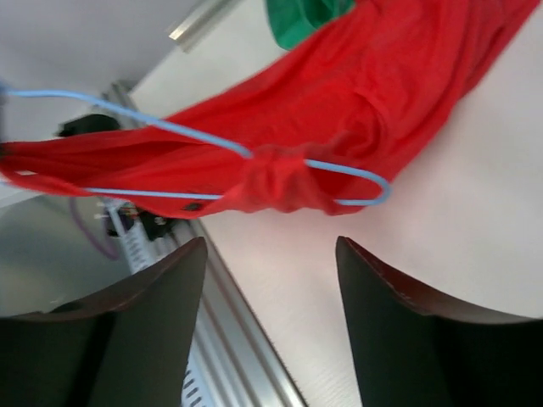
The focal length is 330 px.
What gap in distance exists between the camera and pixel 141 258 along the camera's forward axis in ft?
1.606

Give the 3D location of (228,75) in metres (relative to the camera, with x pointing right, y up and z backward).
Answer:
(-0.074, 0.222, -0.555)

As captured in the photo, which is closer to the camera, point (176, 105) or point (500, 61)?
point (500, 61)

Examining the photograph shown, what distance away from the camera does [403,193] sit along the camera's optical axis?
0.362m

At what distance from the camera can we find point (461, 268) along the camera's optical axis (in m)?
0.314

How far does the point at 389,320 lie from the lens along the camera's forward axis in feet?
0.273

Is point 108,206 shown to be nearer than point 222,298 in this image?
No

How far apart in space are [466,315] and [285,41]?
0.477m

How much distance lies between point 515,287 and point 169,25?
0.728 metres

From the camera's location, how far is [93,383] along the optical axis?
0.064 metres

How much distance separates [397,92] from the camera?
13.01 inches

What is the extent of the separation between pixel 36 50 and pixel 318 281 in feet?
2.091

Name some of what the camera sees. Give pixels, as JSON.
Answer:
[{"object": "hanger", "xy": [386, 191]}]

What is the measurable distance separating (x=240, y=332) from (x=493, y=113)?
0.370 m

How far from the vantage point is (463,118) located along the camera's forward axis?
363 mm

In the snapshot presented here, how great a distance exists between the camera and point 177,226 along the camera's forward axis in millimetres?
482

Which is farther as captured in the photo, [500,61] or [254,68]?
[254,68]

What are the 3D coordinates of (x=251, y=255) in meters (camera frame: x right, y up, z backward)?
(-0.026, -0.060, -0.415)
